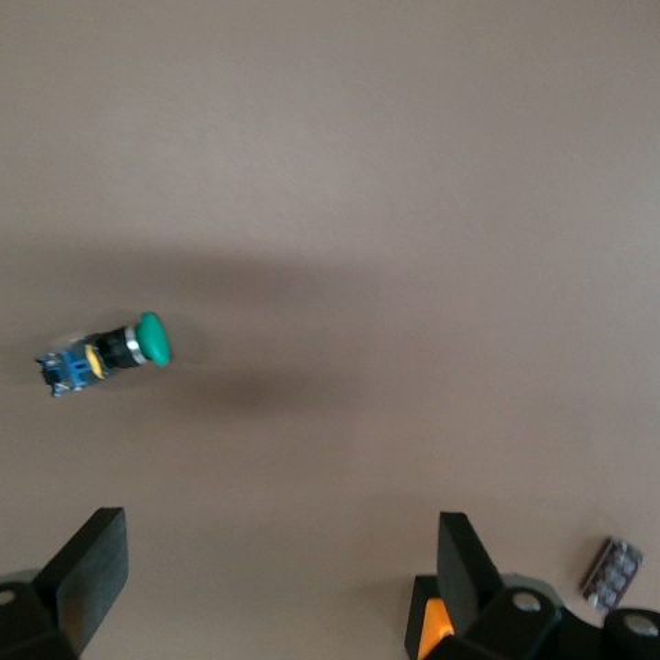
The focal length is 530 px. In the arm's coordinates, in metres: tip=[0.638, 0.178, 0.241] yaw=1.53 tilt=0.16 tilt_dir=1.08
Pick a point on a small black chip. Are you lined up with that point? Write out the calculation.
Small black chip: at (611, 569)
Where the gripper would land: (259, 353)
Gap right in the picture ≈ 0.308 m
Gap up in the picture ≈ -0.212 m
Picture right, in the arm's axes = (cos(yaw), sin(yaw)) = (cos(1.53), sin(1.53)) = (0.041, 0.999)
Picture up, in the arm's axes = (-sin(yaw), cos(yaw)) = (-0.999, 0.041)
Move = gap right × picture right + gap up × picture up = 0.308 × (0.041, 0.999) + (-0.212) × (-0.999, 0.041) = (0.224, 0.299) m
Target = tip + move = (0.638, 0.178) + (0.224, 0.299) = (0.862, 0.477) m
Length of the move = √(0.224² + 0.299²) = 0.374 m
Lined up (within 0.02 m)? 0.374 ≥ 0.02, so no
